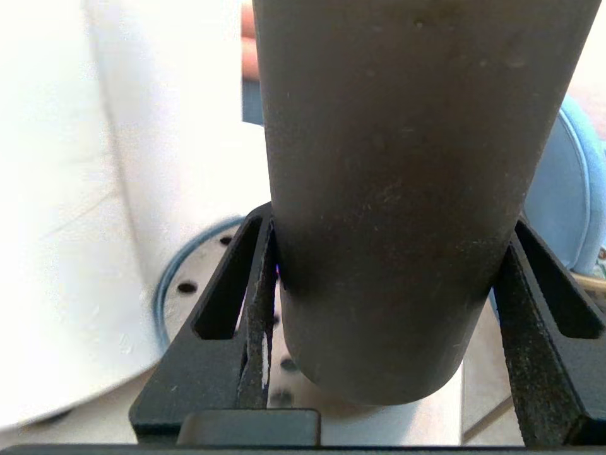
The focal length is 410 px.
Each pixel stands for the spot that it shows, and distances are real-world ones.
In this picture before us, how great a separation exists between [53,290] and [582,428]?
0.471 ft

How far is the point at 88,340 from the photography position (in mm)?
152

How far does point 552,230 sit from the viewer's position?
596 mm

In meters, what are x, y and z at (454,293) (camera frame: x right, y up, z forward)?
(0.035, -0.015, 0.091)

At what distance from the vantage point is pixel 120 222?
0.138 m

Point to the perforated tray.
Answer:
[202,277]

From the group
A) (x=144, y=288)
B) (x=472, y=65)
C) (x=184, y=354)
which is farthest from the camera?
(x=144, y=288)

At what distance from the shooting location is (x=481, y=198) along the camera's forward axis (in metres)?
0.075

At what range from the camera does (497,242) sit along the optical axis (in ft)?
0.287

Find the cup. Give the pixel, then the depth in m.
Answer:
(404, 158), 0.069 m

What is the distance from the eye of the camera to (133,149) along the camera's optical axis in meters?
0.132

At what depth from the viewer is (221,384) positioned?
0.239 feet

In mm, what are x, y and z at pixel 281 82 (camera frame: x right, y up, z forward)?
(-4, 26, 75)

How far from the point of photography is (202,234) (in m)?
0.187

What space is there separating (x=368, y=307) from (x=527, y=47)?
0.059 meters

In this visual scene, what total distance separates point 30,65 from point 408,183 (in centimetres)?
9.3

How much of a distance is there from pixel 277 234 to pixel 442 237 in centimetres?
4.2

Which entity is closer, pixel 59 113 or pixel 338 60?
pixel 338 60

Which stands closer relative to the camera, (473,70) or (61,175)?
(473,70)
